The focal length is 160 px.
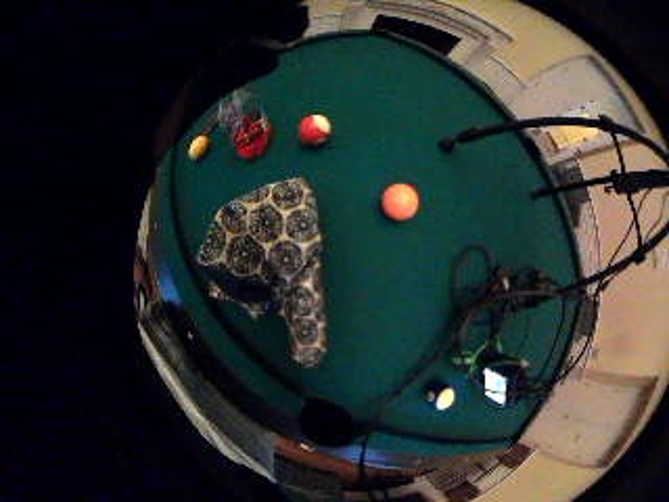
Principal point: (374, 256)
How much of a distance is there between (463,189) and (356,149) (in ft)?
0.819

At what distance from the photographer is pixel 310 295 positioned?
7.40 inches

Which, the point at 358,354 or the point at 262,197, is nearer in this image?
the point at 262,197

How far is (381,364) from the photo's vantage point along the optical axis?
0.794 feet

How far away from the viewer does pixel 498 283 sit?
0.300m

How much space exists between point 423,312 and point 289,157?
381mm

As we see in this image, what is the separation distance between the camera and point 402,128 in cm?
30.1

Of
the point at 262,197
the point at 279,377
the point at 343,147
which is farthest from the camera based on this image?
the point at 343,147

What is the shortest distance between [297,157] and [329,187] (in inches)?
3.69

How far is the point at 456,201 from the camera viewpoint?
308mm

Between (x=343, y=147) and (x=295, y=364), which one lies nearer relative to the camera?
(x=295, y=364)

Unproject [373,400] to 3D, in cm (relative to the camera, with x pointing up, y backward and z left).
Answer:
(-27.4, -23.1, 0.4)

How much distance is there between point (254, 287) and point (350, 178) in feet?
0.749

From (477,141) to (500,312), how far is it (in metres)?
0.503

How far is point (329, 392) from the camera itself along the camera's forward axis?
0.217 m

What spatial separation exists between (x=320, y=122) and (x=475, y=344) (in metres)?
0.543

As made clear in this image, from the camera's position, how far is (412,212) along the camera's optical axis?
0.237m

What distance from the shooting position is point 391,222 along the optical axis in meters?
0.271

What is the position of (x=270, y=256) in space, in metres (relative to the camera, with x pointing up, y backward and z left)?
(0.000, -0.148, 0.110)

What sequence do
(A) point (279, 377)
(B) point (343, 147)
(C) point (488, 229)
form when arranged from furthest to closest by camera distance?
1. (C) point (488, 229)
2. (B) point (343, 147)
3. (A) point (279, 377)

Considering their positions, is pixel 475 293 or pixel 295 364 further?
pixel 475 293

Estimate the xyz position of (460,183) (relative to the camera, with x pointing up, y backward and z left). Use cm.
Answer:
(17.2, -31.8, -20.0)

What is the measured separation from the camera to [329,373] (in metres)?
0.222
